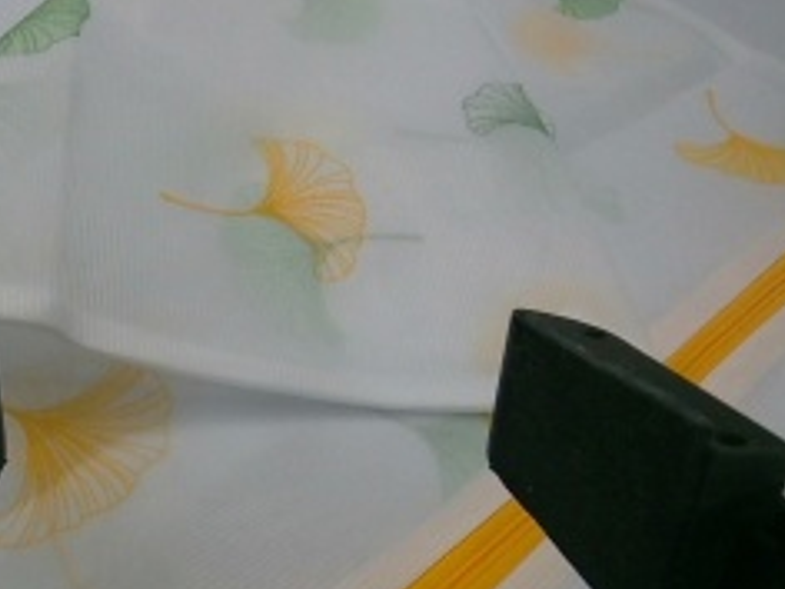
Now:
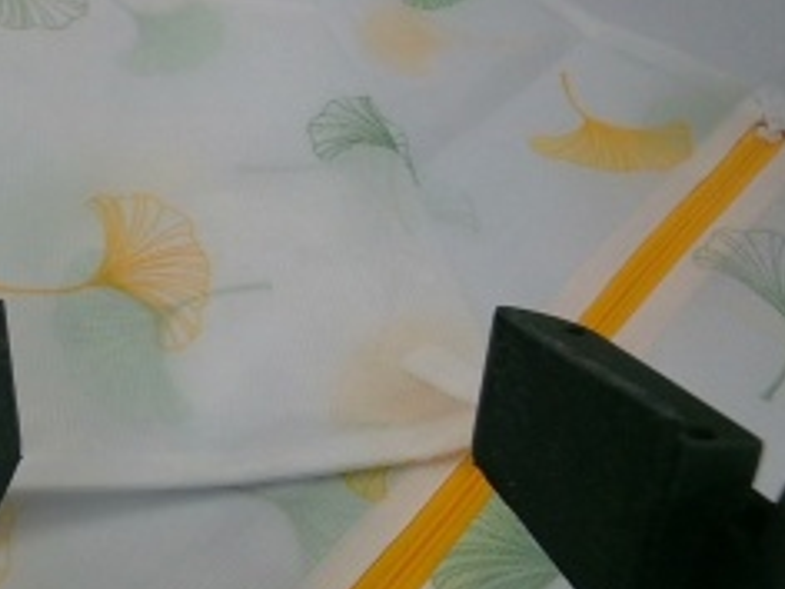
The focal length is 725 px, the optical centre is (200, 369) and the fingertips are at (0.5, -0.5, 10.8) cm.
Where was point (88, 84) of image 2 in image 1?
[258, 40]
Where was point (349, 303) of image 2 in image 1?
[498, 264]
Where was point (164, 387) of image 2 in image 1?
[318, 312]
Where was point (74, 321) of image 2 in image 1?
[239, 241]
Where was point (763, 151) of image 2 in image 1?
out of view
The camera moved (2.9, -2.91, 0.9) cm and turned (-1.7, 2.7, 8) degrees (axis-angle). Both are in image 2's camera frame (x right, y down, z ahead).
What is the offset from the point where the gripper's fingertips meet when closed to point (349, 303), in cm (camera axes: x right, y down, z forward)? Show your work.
Match in image 1: (498, 264)
Lens distortion: small
With the camera's turn undone = (498, 264) rotated by (1.7, -2.7, -8) degrees = (442, 206)
Disparity in y = 206 - 303 = -97 px
Pixels from centre = 206 - 369 = -163 px
Depth = (focal length · move down - pixels from centre · move ahead) / disparity = (725 · (-2.91) - (-163) · 0.9) / (-97) = (-2109.75 - (-146.7)) / (-97) = -1963.05 / (-97) = 20.2 cm
Right of the camera = (x - centre x) · depth / focal length = (349 - 200) · 20.2 / 725 = 4.2 cm
Down from the camera = (y - centre y) · depth / focal length = (303 - 369) · 20.2 / 725 = -1.8 cm
Offset = (right, down, depth) - fingertips = (4.2, -1.8, 20.2) - (0.5, -0.5, 10.8) = (3.7, -1.3, 9.4) cm
Between the fingers? no
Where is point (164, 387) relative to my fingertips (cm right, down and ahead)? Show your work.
Match in image 1: (318, 312)
Lens distortion: small
With the camera's turn undone = (318, 312) rotated by (1.7, -2.7, -8) degrees = (273, 277)
Disparity in y = 277 - 387 = -110 px
Pixels from centre = 277 - 369 = -92 px
Depth = (focal length · move down - pixels from centre · move ahead) / disparity = (725 · (-2.91) - (-92) · 0.9) / (-110) = (-2109.75 - (-82.8)) / (-110) = -2026.95 / (-110) = 18.4 cm
Right of the camera = (x - centre x) · depth / focal length = (164 - 200) · 18.4 / 725 = -0.9 cm
Down from the camera = (y - centre y) · depth / focal length = (387 - 369) · 18.4 / 725 = 0.5 cm
Offset = (right, down, depth) - fingertips = (-0.9, 0.5, 18.4) - (0.5, -0.5, 10.8) = (-1.4, 1.0, 7.6) cm
Between the fingers? no
